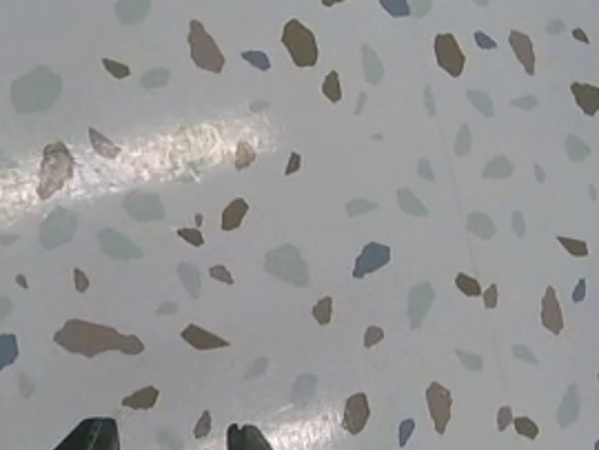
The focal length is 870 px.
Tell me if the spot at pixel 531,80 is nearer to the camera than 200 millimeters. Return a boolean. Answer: False
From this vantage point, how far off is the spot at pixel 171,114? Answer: 315 millimeters.
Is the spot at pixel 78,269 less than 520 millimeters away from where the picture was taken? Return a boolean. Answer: True
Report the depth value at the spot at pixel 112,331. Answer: 294 millimeters.
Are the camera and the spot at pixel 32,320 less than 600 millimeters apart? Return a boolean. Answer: True
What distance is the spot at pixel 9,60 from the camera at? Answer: 289 millimeters.
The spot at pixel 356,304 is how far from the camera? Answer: 341 millimeters.
